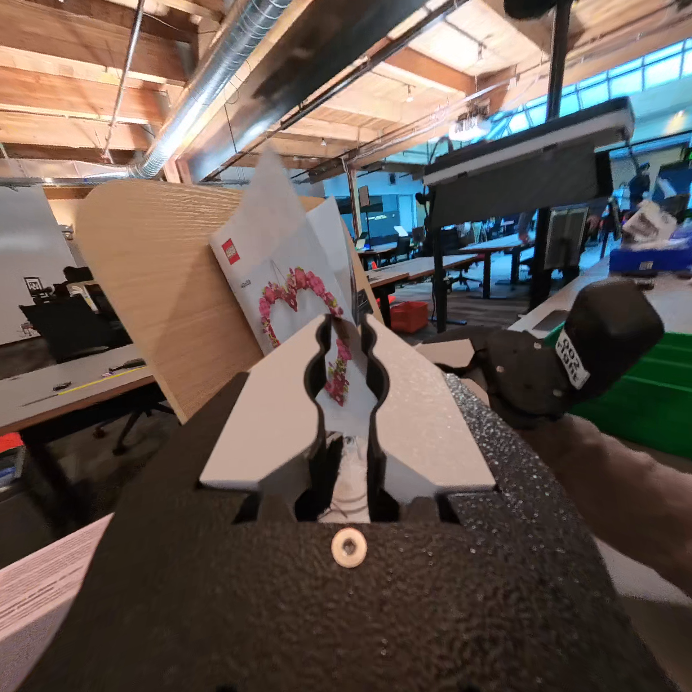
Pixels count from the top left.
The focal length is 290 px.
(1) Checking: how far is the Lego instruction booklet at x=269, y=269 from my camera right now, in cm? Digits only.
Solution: 18.4
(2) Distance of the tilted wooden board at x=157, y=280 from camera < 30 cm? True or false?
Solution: true
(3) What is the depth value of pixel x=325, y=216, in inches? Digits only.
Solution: 6.8
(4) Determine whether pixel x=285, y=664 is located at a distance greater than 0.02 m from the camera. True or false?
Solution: true
